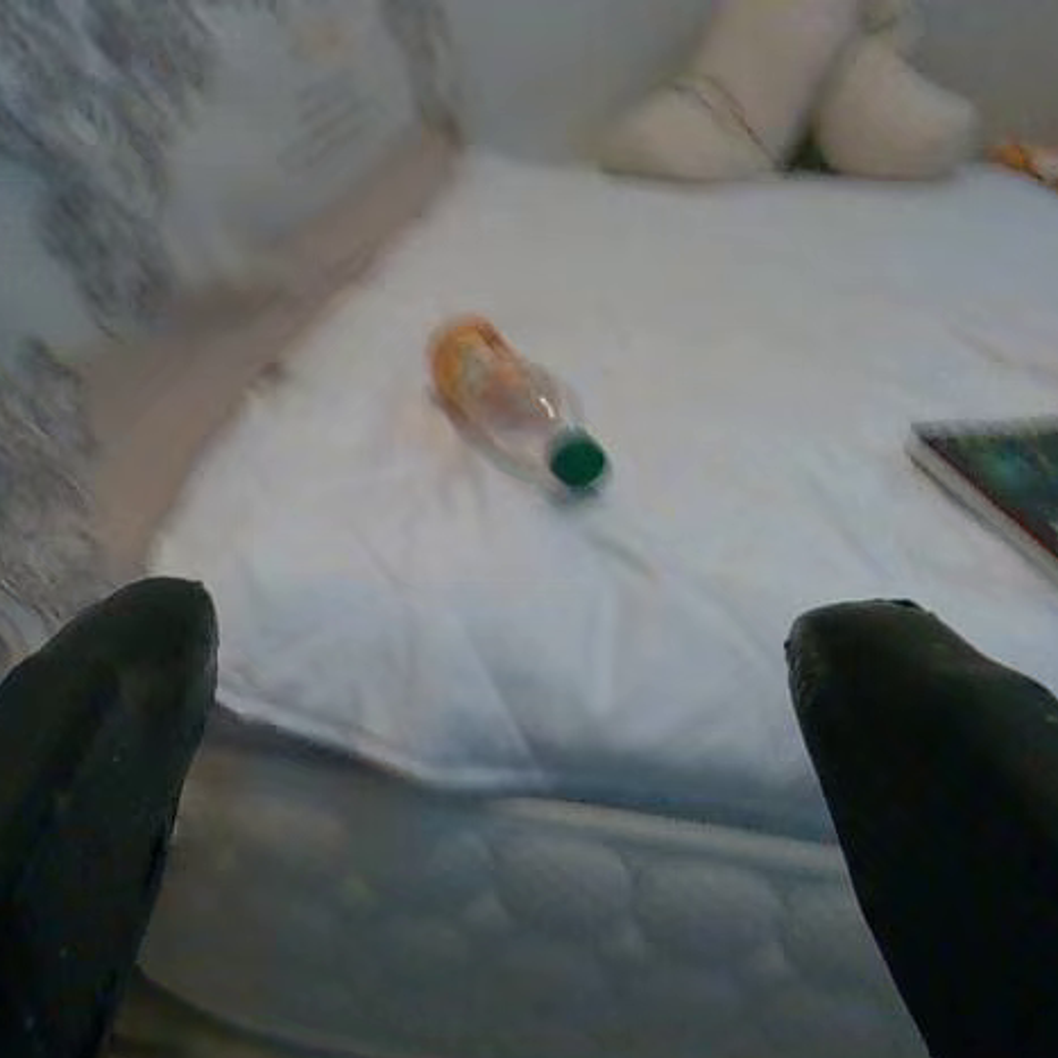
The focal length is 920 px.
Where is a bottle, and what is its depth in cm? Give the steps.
Location: (508, 406)
Endpoints: (483, 447), (548, 373)
Size in pixels = √((548 - 483)² + (447 - 373)²) = 98 px
Actual size ≈ 6.0 cm
Depth = focal length · actual size / size in pixels = 920 · 6.0 / 98 = 56.3 cm
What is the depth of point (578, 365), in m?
0.717
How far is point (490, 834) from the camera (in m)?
0.472
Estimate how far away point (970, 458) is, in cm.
54.8
